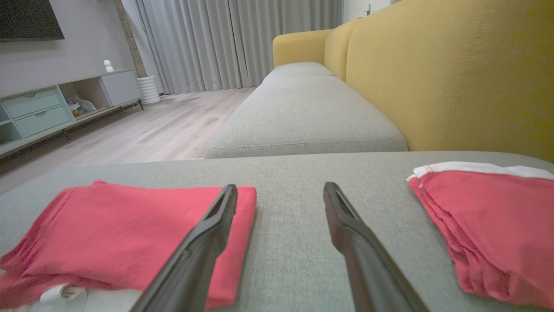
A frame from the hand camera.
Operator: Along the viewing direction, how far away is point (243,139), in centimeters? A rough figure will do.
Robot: 58 cm, roughly.
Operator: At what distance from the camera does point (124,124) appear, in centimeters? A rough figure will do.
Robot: I'd estimate 220 cm.
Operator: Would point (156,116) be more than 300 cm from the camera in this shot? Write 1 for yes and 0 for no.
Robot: 0
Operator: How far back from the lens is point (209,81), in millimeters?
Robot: Depth: 3531 mm.
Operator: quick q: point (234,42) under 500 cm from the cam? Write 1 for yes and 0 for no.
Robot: 1
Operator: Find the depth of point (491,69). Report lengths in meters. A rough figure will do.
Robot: Depth: 0.38 m.
